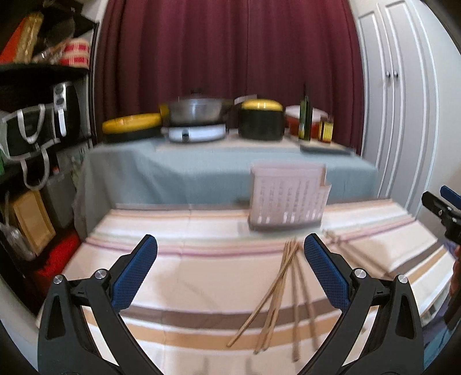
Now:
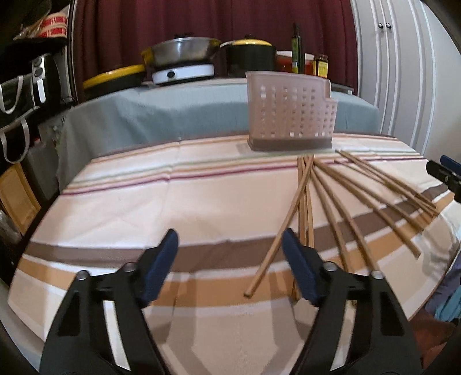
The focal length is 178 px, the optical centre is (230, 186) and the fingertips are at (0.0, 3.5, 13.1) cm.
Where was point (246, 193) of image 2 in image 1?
[238, 276]
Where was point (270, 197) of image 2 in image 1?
[255, 281]
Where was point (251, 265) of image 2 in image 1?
[234, 328]
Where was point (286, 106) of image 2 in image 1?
[282, 196]
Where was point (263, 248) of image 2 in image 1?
[243, 319]
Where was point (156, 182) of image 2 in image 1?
[171, 255]
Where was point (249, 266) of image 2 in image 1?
[232, 329]
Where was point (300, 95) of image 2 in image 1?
[296, 186]
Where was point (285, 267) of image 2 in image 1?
[255, 332]
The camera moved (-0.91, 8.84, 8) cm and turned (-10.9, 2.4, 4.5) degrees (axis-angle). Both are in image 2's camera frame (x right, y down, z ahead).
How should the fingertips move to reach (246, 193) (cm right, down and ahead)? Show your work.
In image 1: (238, 276)
Lens distortion: too large to triangulate
Estimated depth ~ 22.3 cm
Right of the camera = (x - centre x) * depth / focal length = (246 - 230) * 22.3 / 178 = 2.0 cm
Down from the camera = (y - centre y) * depth / focal length = (193 - 186) * 22.3 / 178 = 0.9 cm
From the fingertips = (right, down, depth) - fingertips = (2.0, 0.9, 22.3) - (0.0, 3.5, 13.1) = (2.0, -2.6, 9.2) cm
Between the fingers? no
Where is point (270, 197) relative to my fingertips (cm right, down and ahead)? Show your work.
In image 1: (255, 281)
Lens distortion: too large to triangulate
Estimated depth ~ 21.3 cm
Right of the camera = (x - centre x) * depth / focal length = (270 - 230) * 21.3 / 178 = 4.8 cm
Down from the camera = (y - centre y) * depth / focal length = (197 - 186) * 21.3 / 178 = 1.3 cm
From the fingertips = (right, down, depth) - fingertips = (4.8, 1.3, 21.3) - (0.0, 3.5, 13.1) = (4.8, -2.2, 8.2) cm
Between the fingers? no
